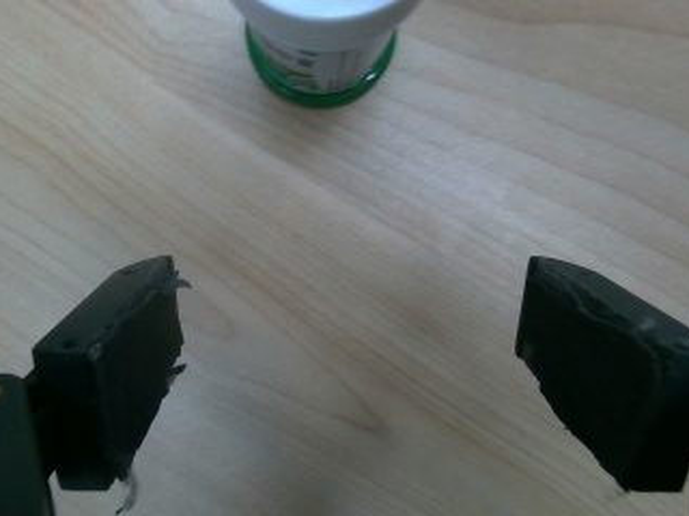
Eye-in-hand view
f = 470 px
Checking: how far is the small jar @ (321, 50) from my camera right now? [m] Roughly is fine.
I'd estimate 0.08 meters.
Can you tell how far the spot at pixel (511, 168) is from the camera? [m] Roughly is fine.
Depth: 0.13 meters.
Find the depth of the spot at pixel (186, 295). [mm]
About 125 millimeters from the camera.
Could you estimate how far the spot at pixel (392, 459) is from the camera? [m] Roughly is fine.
Somewhere near 0.13 meters.
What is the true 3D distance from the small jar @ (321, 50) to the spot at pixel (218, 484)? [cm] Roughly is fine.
Roughly 12 centimeters in a straight line.
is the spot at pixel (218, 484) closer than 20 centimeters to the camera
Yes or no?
yes
